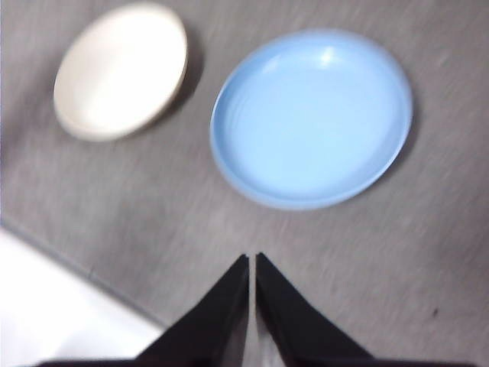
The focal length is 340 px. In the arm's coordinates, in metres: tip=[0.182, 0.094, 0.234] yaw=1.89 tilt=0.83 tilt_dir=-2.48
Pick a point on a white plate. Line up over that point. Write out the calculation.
White plate: at (121, 70)
Going straight down, the gripper lands at: (330, 304)
Error right in the image ~ -0.252 m
Error up in the image ~ 0.300 m
Image right, in the arm's axes = (cos(yaw), sin(yaw)) = (cos(1.89), sin(1.89)) = (-0.314, 0.949)
Image up, in the arm's axes = (-sin(yaw), cos(yaw)) = (-0.949, -0.314)
Move = error right * image right + error up * image up = -0.252 * (-0.314, 0.949) + 0.300 * (-0.949, -0.314) = (-0.206, -0.333) m
Goal = tip + move = (0.182, 0.094) + (-0.206, -0.333) = (-0.024, -0.239) m
Length of the move = sqrt((-0.206)**2 + (-0.333)**2) = 0.392 m
Lined up already (within 0.02 m)? 0.392 >= 0.02, so no
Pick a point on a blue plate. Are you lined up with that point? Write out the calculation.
Blue plate: at (312, 118)
Going straight down, the gripper lands at: (330, 304)
Error right in the image ~ -0.002 m
Error up in the image ~ 0.186 m
Image right, in the arm's axes = (cos(yaw), sin(yaw)) = (cos(1.89), sin(1.89)) = (-0.314, 0.949)
Image up, in the arm's axes = (-sin(yaw), cos(yaw)) = (-0.949, -0.314)
Move = error right * image right + error up * image up = -0.002 * (-0.314, 0.949) + 0.186 * (-0.949, -0.314) = (-0.176, -0.060) m
Goal = tip + move = (0.182, 0.094) + (-0.176, -0.060) = (0.006, 0.034) m
Length of the move = sqrt((-0.176)**2 + (-0.060)**2) = 0.186 m
Lined up (within 0.02 m)? 0.186 >= 0.02, so no
